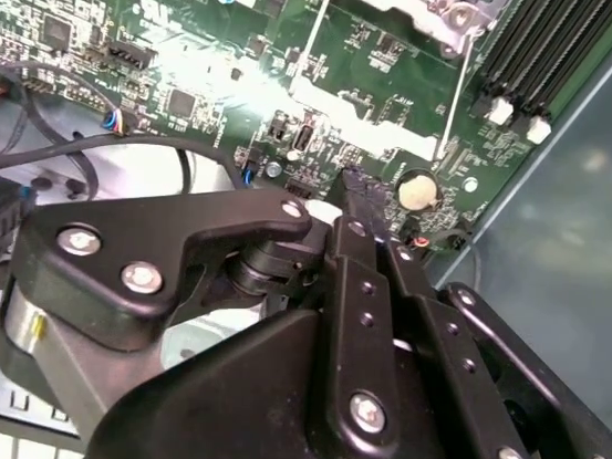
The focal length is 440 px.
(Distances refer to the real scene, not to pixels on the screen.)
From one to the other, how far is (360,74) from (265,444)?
0.172 meters

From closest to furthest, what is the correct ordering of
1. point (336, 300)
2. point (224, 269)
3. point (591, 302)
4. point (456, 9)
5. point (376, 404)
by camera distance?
point (376, 404), point (336, 300), point (224, 269), point (591, 302), point (456, 9)

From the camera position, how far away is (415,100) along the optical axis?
0.202 metres

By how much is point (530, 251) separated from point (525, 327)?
0.114 ft

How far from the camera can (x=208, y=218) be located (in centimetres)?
9.5

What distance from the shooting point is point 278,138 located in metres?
0.214

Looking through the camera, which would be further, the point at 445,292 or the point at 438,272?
the point at 438,272

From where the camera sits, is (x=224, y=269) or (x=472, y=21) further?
(x=472, y=21)

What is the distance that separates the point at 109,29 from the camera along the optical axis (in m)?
0.192

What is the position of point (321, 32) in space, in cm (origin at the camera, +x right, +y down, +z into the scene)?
(0.7, -8.4, 18.8)

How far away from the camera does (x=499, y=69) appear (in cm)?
19.0

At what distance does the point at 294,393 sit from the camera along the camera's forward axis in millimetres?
69

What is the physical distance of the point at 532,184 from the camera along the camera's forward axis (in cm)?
20.6

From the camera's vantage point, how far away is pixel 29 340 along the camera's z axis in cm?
7.4

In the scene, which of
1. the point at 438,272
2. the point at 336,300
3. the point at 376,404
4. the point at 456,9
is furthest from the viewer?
the point at 438,272

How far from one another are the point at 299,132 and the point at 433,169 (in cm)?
7.2

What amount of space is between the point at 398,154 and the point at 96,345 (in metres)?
0.176

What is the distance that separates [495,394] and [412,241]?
149 mm

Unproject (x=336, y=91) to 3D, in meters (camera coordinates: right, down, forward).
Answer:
(0.014, -0.064, 0.202)

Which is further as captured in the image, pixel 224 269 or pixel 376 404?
pixel 224 269

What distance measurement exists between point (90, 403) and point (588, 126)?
207mm

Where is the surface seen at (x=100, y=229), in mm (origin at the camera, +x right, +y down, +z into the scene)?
(-35, 0, 76)

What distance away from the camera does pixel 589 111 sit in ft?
0.614
